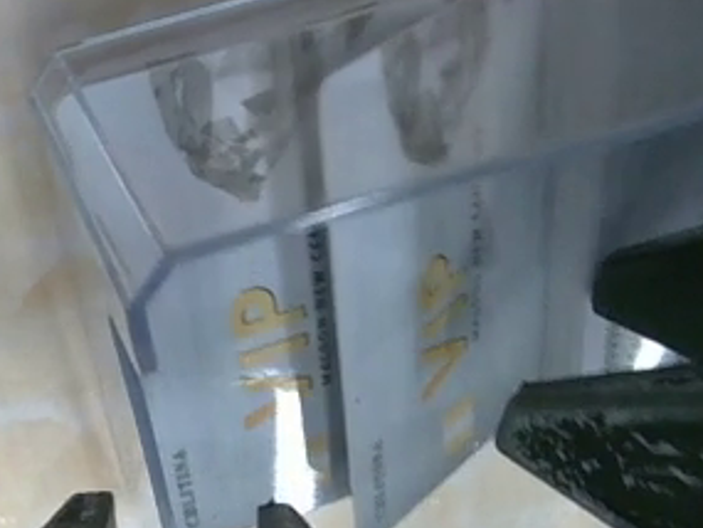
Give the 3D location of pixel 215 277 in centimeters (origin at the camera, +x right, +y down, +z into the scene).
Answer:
(-2.0, 0.2, 15.2)

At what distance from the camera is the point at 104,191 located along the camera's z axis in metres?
0.142

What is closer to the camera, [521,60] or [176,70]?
[176,70]

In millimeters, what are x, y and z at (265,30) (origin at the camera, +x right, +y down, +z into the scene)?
(-12, -31, 149)

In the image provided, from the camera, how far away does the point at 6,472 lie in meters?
0.177

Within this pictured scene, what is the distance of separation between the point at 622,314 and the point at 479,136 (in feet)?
0.149

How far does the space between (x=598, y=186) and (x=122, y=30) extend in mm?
80

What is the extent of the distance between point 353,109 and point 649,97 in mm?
53

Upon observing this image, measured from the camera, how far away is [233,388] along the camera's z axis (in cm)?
16.5

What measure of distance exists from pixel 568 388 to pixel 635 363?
50mm

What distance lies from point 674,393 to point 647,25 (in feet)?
0.192

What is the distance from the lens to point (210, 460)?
6.79 inches

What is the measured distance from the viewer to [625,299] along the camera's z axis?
0.187 meters

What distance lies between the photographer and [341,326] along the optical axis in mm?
165

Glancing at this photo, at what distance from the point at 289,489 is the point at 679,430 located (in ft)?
0.224

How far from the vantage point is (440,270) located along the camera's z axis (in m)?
0.171

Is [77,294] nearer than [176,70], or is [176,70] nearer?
[176,70]

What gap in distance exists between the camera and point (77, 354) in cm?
17.2

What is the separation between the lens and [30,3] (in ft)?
0.468

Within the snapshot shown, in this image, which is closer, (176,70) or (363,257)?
(176,70)

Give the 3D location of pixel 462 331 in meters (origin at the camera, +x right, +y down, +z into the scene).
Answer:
(0.017, 0.011, 0.179)
